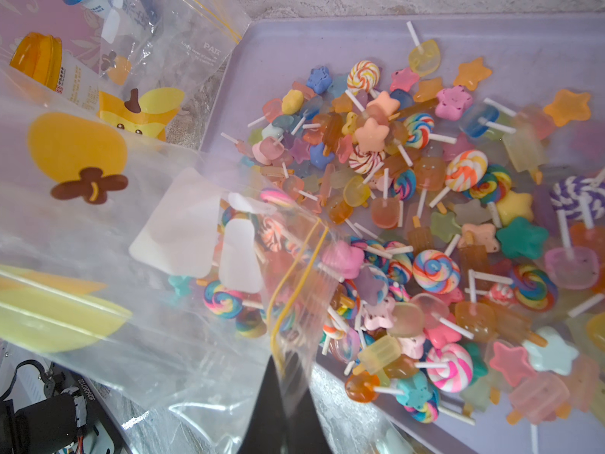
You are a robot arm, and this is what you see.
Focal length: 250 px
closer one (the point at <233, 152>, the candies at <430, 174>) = candies at <430, 174>
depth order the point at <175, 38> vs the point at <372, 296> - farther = point at <175, 38>
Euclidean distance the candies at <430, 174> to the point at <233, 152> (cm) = 19.7
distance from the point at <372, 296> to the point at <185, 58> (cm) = 28.7
